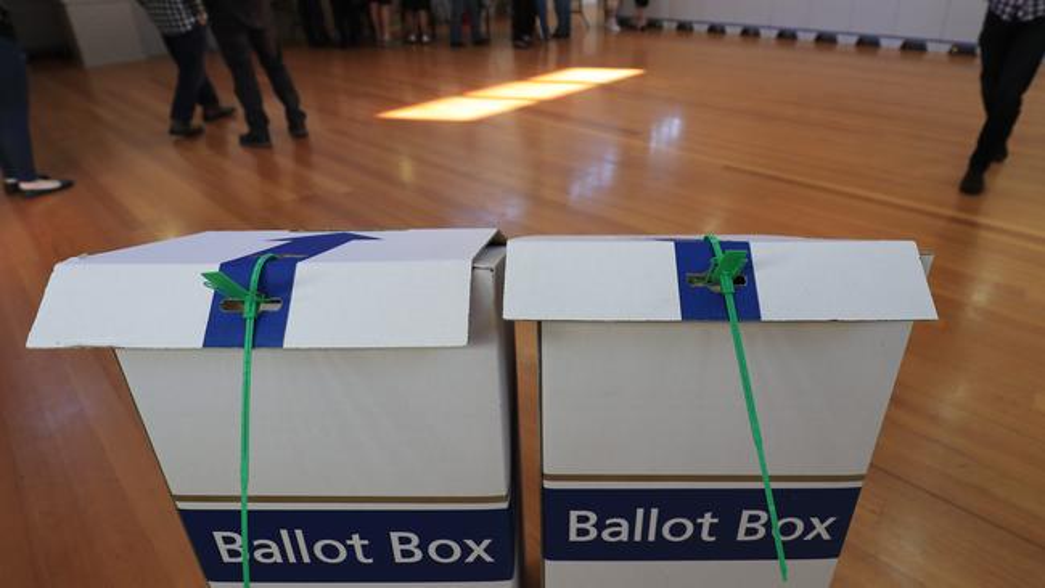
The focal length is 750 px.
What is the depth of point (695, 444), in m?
1.369
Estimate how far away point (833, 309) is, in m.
1.233
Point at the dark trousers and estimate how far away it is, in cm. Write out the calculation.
Pixel: (245, 76)
Edges: (232, 21), (288, 121)
Size in the image = √((288 − 232)² + (121 − 21)²) = 115 px
True size ≈ 74.5 cm
Distance from the camera = focal length × true size / size in the image = 750 × 74.5 / 115 = 485.9 cm
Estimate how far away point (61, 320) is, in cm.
125.6
